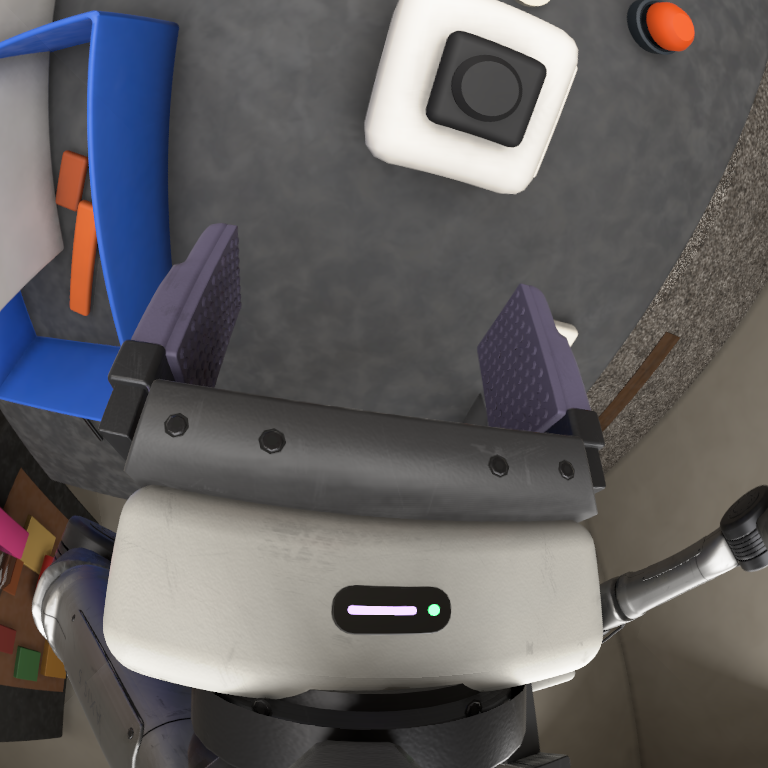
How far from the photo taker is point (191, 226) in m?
0.45

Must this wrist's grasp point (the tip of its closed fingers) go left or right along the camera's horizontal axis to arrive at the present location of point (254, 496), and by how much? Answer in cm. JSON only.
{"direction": "left", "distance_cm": 1.7}

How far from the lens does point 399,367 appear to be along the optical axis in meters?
0.67

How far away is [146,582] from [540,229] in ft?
1.88

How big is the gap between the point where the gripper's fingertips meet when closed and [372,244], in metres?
0.40

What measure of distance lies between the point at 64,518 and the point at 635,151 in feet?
8.05

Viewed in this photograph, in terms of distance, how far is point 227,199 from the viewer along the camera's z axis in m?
0.43

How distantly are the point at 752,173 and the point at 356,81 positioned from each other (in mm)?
1927

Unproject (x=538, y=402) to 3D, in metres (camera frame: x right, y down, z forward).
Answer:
(0.044, 0.005, 0.101)

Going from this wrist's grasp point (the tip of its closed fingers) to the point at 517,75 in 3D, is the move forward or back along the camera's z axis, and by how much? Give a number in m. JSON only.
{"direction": "forward", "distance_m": 0.088}

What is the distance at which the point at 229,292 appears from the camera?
0.11 metres

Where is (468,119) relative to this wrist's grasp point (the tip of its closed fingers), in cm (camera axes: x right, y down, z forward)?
(7.3, -18.5, 12.3)

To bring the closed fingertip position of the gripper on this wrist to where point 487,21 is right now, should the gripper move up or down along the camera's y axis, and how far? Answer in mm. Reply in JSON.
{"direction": "up", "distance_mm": 275}

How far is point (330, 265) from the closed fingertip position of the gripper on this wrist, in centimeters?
41.9

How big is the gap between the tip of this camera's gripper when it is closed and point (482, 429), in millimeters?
71

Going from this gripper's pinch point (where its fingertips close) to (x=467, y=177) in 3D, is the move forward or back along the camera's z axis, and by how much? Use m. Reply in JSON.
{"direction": "forward", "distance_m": 0.195}

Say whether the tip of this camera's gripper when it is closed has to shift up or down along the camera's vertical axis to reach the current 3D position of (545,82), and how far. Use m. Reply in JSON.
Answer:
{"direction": "up", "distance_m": 0.242}

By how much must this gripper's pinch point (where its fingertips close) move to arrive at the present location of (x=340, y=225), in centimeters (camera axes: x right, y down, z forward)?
(-5.5, -18.1, 34.6)

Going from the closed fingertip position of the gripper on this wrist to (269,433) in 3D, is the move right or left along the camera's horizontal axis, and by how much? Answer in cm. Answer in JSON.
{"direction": "left", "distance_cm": 1.6}

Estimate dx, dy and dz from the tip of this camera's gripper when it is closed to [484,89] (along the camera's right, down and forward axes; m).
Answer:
(0.082, -0.198, 0.096)
